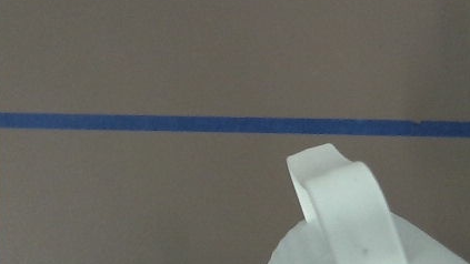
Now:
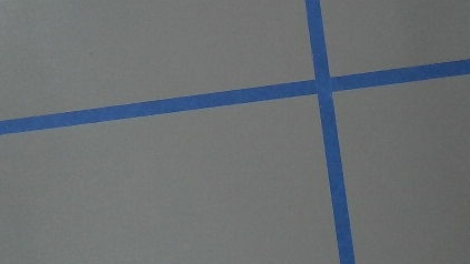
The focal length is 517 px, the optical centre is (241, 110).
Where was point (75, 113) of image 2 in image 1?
out of view
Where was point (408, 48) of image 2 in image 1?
[77, 93]
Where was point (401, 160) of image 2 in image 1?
[56, 207]
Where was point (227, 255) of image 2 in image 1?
out of view
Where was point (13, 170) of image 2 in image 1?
out of view
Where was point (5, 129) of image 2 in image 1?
out of view
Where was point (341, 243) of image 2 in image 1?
out of view
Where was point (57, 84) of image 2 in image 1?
out of view
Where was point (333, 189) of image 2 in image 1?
out of view
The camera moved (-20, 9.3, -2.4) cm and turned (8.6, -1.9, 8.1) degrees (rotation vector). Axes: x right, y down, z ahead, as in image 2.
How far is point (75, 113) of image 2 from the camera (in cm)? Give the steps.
Same point in image 1: out of view, so can't triangulate
Depth ≈ 36.4 cm
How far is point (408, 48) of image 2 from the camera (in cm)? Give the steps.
Same point in image 1: (77, 93)
Lens distortion: small
With the camera's turn undone = (77, 93) rotated by (-8.6, 1.9, -8.1) degrees = (99, 193)
Disparity in x = 99 - 408 = -309 px
Pixels from centre = 99 - 241 = -142 px
Depth = (focal length × move right - pixels from centre × move ahead) / disparity = (517 × (-20) - (-142) × (-2.4)) / (-309) = (-10340 - 340.8) / (-309) = -10680.8 / (-309) = 34.6 cm
